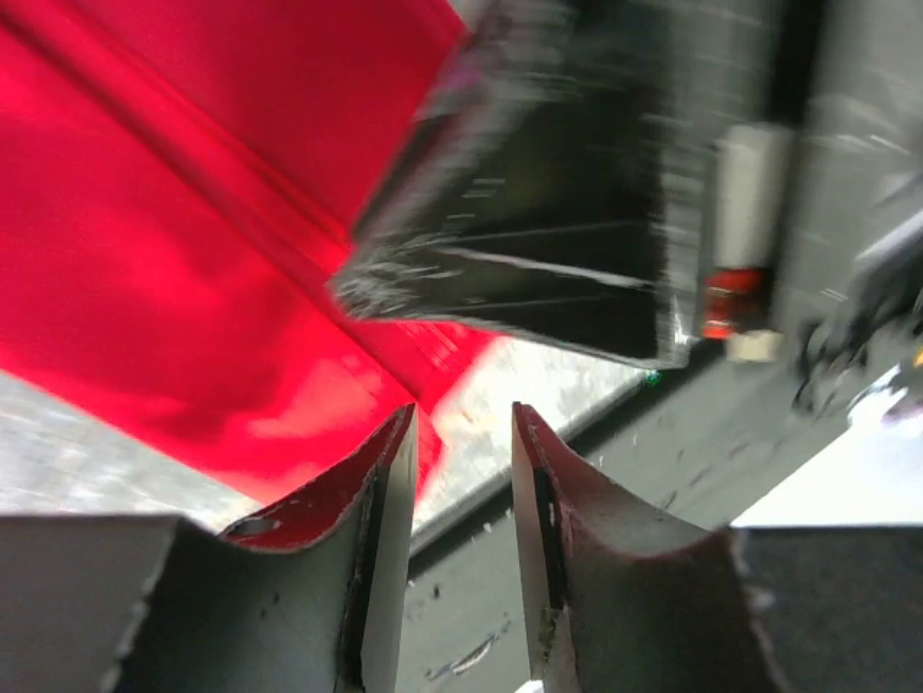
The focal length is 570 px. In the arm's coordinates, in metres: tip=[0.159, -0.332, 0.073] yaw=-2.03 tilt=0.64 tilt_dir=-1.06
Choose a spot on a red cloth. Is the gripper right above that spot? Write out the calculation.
Red cloth: pixel (196, 147)
Spot straight below the gripper: (400, 347)
Error right in the image ≈ -0.055 m
Error up in the image ≈ 0.068 m
Image right, in the arm's axes = (cos(yaw), sin(yaw)) = (cos(-2.03), sin(-2.03)) = (-0.443, -0.896)
Image up, in the arm's axes = (-sin(yaw), cos(yaw)) = (0.896, -0.443)
Move = error right × image right + error up × image up = -0.055 × (-0.443, -0.896) + 0.068 × (0.896, -0.443) = (0.085, 0.019) m
Goal = tip + move = (0.159, -0.332) + (0.085, 0.019) = (0.244, -0.313) m
Length of the move = √(0.085² + 0.019²) = 0.087 m
Lined up (within 0.02 m)? 0.087 ≥ 0.02, so no
